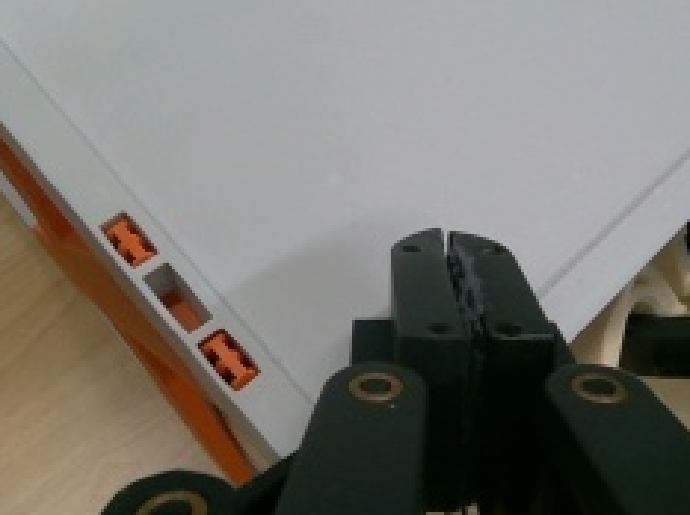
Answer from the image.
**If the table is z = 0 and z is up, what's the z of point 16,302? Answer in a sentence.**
Measured up from the table, point 16,302 is at 0.0 centimetres.

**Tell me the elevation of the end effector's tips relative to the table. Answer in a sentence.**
The tool tip's height over the table is 17.2 centimetres.

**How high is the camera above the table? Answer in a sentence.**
The camera is 27.1 centimetres above the table.

